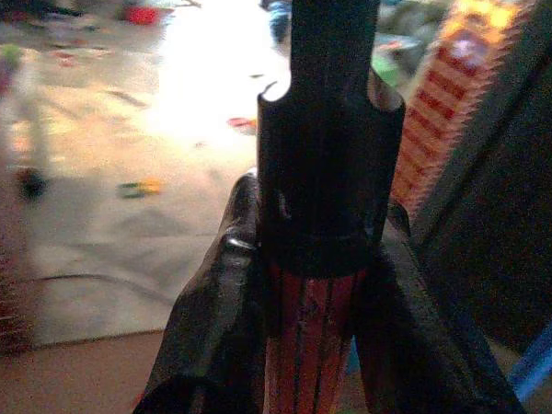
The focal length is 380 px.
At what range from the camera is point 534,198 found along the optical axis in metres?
0.84

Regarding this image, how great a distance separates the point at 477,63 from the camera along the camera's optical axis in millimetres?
731

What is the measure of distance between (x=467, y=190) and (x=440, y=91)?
0.25 metres

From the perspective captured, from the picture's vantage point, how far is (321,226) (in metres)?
0.06

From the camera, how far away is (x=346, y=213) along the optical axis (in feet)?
0.20

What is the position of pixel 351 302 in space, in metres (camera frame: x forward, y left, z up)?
(0.073, -0.015, -0.018)

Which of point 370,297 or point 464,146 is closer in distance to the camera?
point 370,297

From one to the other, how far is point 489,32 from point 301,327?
826mm

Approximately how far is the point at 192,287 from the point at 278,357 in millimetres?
31

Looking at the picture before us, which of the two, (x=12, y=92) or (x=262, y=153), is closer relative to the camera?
(x=262, y=153)

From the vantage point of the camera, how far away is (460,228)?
0.95 metres

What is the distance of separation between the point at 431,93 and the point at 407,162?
0.17 metres

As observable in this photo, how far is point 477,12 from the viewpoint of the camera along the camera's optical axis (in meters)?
0.72

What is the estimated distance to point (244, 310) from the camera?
6.3cm

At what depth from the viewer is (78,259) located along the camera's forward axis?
38.93 inches

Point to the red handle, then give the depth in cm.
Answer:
(313, 350), 8.0 cm

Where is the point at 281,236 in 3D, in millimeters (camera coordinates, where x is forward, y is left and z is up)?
(65, -1, -5)

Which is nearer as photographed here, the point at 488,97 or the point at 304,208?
the point at 304,208
